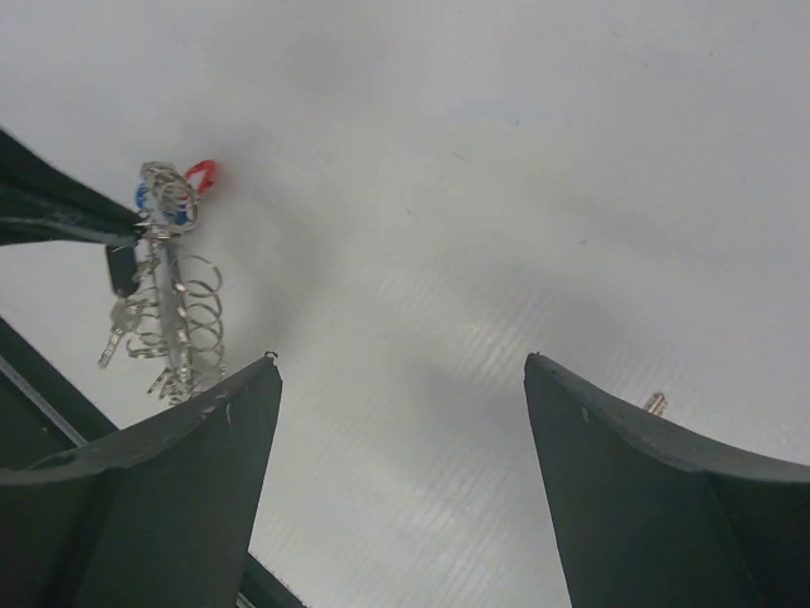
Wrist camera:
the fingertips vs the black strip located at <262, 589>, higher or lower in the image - higher
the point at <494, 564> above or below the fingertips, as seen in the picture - below
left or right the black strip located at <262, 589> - left
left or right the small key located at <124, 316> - left
